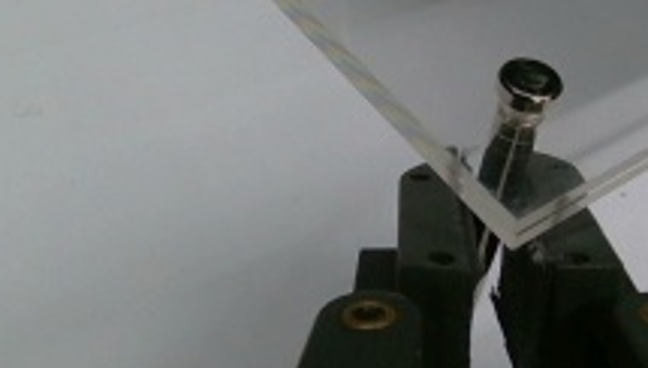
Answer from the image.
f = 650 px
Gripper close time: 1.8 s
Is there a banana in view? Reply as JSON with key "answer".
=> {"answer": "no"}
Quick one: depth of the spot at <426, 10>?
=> 17cm or so.
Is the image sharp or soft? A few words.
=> Somewhat soft and blurry
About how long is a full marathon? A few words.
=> About 42 kilometres
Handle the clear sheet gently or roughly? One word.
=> Gently
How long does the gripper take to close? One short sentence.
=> The gripper takes 1.8 s to close.
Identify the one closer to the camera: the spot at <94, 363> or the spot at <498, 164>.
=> The spot at <498, 164> is closest.
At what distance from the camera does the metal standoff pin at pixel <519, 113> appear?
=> Estimated at 9cm.
